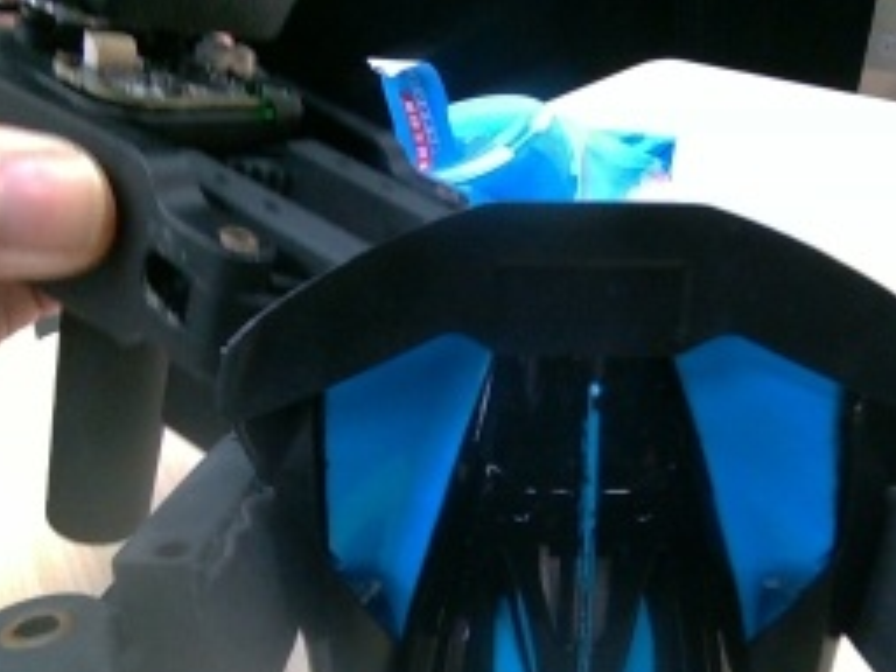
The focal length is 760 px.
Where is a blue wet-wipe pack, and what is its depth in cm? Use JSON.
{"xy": [491, 145], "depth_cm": 34.9}
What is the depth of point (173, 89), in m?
0.126
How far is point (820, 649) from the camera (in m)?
0.080
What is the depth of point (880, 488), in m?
0.076
